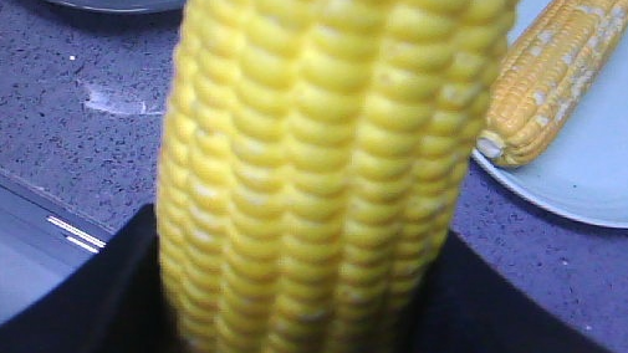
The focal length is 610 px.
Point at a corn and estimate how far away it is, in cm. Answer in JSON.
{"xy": [557, 56], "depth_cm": 34.5}
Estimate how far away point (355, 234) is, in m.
0.085
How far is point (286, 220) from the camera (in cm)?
8.4
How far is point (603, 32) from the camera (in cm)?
35.8
